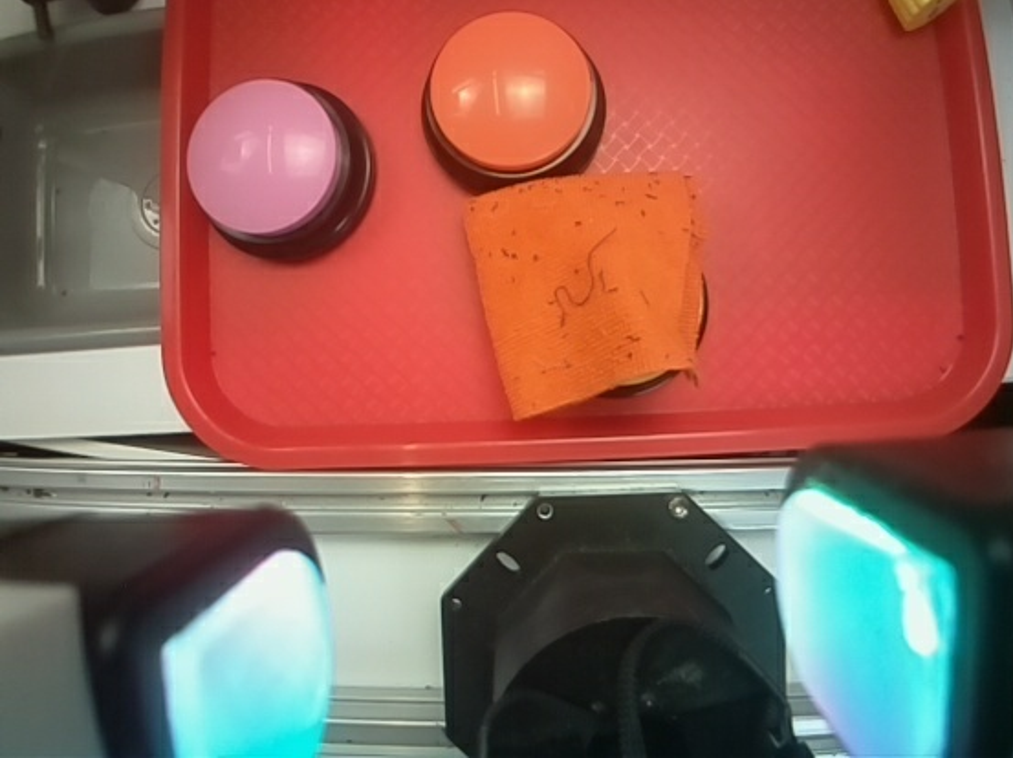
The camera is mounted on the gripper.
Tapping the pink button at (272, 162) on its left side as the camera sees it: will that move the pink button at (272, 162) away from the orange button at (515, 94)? No.
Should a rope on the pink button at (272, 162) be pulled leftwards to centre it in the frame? No.
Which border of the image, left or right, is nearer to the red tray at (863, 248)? Right.
